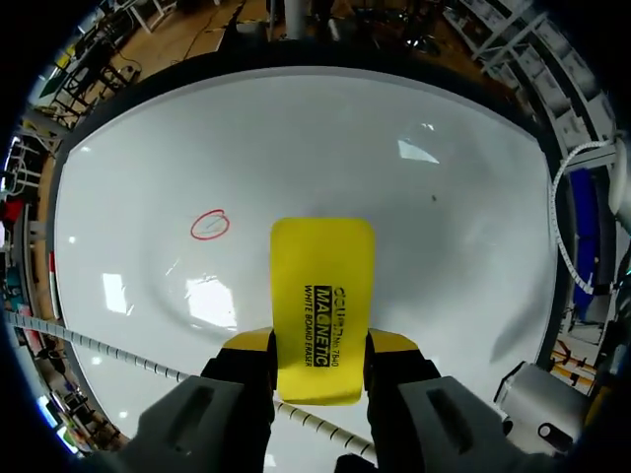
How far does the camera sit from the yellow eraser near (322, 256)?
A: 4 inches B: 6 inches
A
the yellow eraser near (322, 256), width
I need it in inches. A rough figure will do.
2 inches.
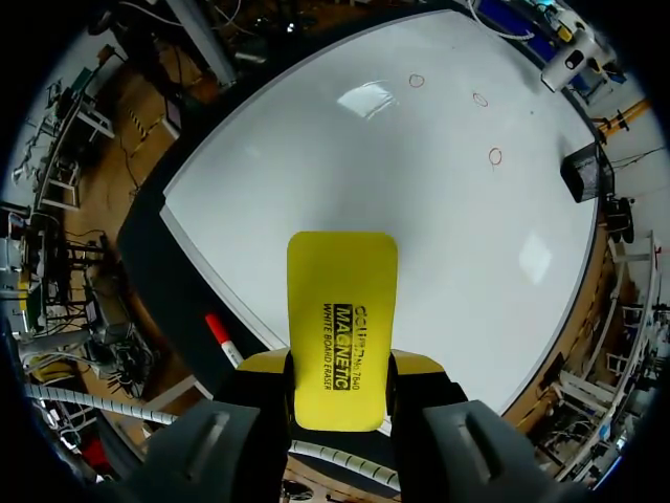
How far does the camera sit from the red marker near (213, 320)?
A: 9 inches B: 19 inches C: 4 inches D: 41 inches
A
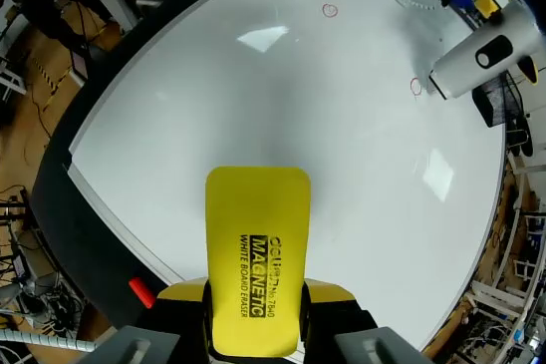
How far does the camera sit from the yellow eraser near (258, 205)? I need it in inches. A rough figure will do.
4 inches.
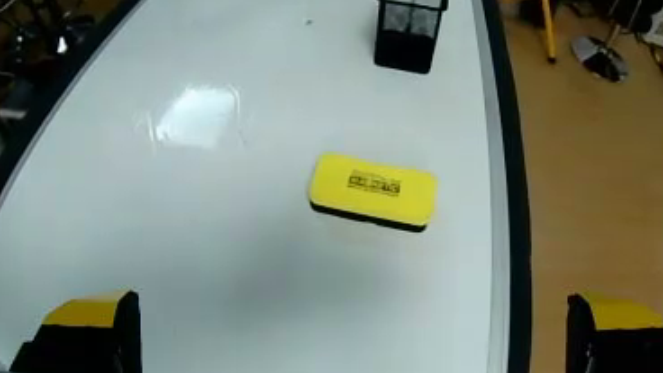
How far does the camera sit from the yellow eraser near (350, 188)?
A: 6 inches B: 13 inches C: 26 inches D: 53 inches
B
